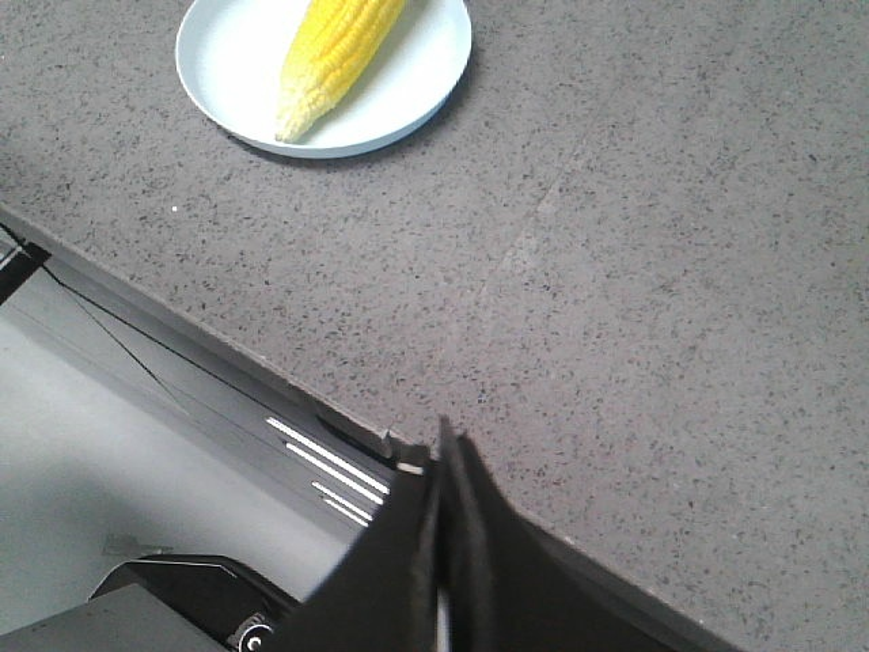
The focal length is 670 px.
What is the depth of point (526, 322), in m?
0.349
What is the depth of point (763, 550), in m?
0.296
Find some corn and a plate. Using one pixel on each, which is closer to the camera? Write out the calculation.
Corn: pixel (340, 37), depth ≈ 39.1 cm
Plate: pixel (234, 41), depth ≈ 44.0 cm
Compare the depths: 39.1 < 44.0
Closer to the camera: corn
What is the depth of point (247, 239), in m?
0.374
